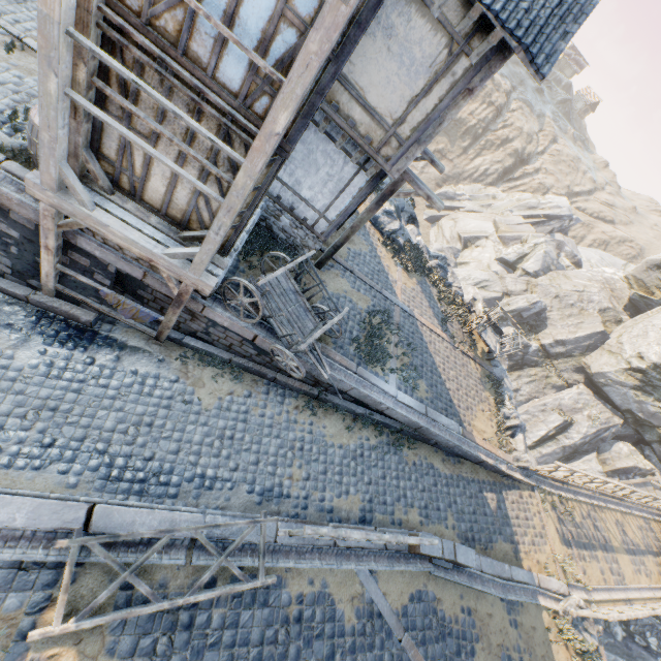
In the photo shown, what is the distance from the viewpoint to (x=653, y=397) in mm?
24484

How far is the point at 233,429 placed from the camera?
8.95m

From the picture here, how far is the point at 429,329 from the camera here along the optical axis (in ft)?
44.3

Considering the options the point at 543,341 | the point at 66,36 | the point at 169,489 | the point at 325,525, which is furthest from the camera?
the point at 543,341

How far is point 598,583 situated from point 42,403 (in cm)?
1874

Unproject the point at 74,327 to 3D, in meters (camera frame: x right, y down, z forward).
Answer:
(-6.58, -0.07, 8.51)

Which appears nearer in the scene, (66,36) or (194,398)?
(66,36)

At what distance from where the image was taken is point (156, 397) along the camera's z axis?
852 centimetres

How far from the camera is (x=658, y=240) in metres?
54.6

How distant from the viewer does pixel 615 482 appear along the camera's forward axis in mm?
14195

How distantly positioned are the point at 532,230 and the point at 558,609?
3813cm

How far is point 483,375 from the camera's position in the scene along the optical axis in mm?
14500

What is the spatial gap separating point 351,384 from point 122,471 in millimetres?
5875

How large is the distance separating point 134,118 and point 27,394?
6354 millimetres

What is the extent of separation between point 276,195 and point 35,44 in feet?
22.4

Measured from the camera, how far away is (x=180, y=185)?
644cm

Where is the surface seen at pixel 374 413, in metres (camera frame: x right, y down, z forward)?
(1.44, 2.73, 10.85)

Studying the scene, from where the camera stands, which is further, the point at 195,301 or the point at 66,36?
the point at 195,301

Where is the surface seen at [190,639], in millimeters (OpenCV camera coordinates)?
(-2150, 4753, 5078)

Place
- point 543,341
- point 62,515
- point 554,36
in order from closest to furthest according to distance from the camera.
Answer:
point 62,515, point 554,36, point 543,341

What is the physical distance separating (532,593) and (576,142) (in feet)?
273

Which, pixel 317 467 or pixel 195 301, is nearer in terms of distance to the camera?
pixel 195 301

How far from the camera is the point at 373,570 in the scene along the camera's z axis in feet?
24.1
